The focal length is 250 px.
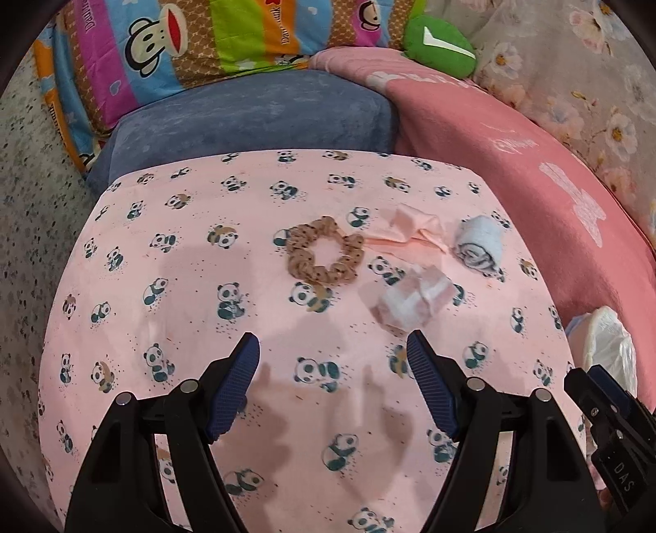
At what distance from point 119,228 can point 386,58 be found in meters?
0.941

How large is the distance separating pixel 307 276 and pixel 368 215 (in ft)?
0.347

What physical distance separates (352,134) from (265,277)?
49.6 cm

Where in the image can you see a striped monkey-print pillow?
[164, 49]

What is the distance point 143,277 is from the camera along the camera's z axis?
0.676ft

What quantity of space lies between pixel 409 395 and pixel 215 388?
15.5cm

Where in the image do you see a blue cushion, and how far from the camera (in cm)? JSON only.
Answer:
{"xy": [254, 114], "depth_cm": 42.5}

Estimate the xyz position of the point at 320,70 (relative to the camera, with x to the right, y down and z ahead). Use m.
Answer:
(-0.048, -0.684, 0.671)

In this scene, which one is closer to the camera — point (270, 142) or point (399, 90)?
point (270, 142)

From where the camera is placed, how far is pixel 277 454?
143 mm

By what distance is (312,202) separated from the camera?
27.7 cm

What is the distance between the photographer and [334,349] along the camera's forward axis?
0.193 meters

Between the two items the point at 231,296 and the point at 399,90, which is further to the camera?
the point at 399,90

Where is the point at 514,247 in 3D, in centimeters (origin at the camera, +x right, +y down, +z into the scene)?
(25.0, -3.0, 28.4)

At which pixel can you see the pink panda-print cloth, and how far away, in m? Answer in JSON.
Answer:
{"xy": [204, 287], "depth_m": 0.208}

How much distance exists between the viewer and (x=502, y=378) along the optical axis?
0.185 meters

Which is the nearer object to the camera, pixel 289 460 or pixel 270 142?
pixel 289 460

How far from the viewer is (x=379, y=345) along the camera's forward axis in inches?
7.78

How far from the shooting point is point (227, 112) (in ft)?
1.377

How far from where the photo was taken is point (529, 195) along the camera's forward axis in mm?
352

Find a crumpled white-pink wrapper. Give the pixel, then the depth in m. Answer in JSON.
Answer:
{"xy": [414, 301], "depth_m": 0.193}

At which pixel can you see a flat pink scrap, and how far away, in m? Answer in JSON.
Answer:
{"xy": [414, 229], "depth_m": 0.241}

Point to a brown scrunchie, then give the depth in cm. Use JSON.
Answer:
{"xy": [324, 256], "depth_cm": 23.9}
